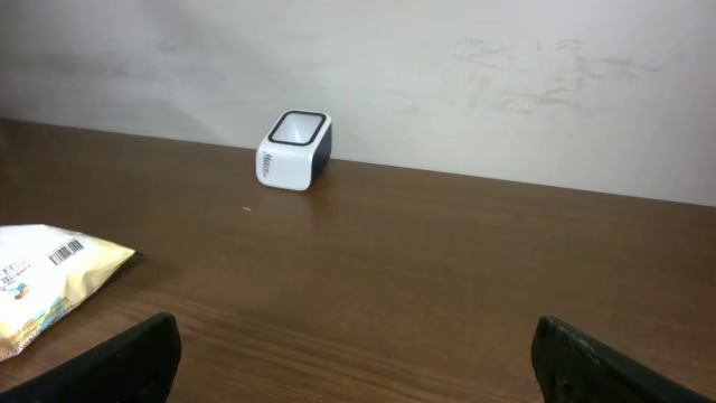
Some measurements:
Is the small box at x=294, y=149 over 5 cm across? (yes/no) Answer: yes
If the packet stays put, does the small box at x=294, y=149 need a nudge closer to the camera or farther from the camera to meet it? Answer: closer
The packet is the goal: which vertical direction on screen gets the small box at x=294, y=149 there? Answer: down
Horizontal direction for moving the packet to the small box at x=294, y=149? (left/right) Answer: right
